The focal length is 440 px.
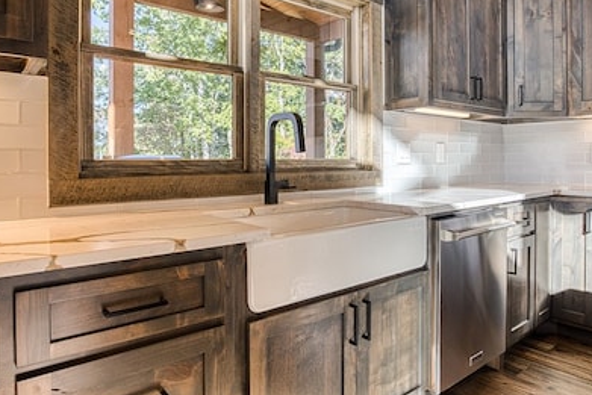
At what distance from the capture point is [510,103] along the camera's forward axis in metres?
2.82

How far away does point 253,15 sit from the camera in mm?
2047

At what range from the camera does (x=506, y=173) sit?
3.44m

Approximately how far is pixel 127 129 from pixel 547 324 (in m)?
2.69

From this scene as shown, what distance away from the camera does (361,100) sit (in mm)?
2531

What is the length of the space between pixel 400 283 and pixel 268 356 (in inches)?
25.4

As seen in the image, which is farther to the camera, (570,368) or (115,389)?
(570,368)

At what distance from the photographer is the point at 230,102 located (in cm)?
208

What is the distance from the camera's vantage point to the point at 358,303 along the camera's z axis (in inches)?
63.0

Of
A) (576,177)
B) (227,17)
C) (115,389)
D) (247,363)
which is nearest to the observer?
(115,389)

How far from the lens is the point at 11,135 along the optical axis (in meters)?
1.53

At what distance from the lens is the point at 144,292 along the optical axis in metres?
1.14

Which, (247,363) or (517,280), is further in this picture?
(517,280)

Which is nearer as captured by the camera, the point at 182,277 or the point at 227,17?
the point at 182,277

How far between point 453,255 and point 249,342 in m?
1.03

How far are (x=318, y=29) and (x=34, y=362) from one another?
6.74 ft

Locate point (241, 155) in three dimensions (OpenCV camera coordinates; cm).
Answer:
(-24, -20, 208)

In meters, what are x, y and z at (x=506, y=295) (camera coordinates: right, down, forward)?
(1.11, 0.51, 2.23)

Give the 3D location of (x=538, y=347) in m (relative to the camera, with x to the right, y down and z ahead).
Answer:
(1.47, 0.90, 2.56)

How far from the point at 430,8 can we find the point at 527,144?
5.23 feet

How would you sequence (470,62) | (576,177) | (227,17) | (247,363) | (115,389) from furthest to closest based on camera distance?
(576,177) > (470,62) > (227,17) > (247,363) > (115,389)

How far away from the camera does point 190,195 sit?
6.16 feet

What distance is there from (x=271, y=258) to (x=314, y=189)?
3.19 feet
